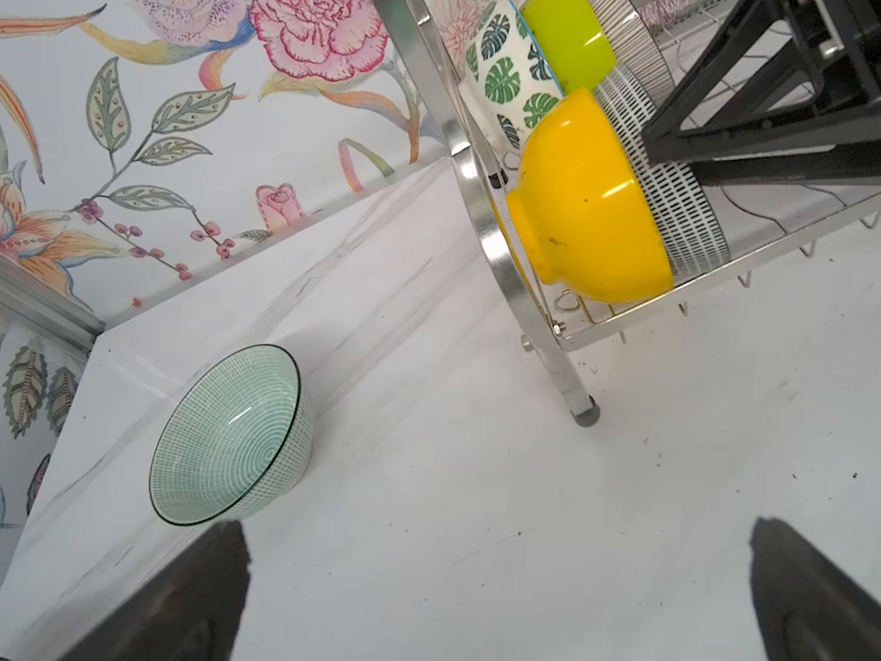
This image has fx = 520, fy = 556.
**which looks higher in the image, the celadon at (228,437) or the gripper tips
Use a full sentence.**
In the image, the celadon at (228,437) appears higher than the gripper tips.

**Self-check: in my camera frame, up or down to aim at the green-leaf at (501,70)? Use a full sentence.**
In this camera frame, the fingers aim at the green-leaf at (501,70) once they move up.

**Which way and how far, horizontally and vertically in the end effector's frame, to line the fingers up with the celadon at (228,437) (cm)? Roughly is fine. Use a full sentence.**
The sideways and vertical offset from the gripper's axis to the celadon at (228,437) is 20 centimeters left and 20 centimeters down.

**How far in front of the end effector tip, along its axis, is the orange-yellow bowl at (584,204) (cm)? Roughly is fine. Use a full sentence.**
The approach depth from the fingertips to the orange-yellow bowl at (584,204) is about 16 centimeters.

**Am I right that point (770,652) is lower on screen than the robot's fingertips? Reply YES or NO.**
YES.

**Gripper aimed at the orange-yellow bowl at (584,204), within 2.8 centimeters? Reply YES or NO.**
NO

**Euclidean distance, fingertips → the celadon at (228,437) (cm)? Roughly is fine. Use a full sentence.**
From the end effector fingertips to the celadon at (228,437) it is 36 centimeters.

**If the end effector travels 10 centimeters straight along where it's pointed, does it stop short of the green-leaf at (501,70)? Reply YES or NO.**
YES

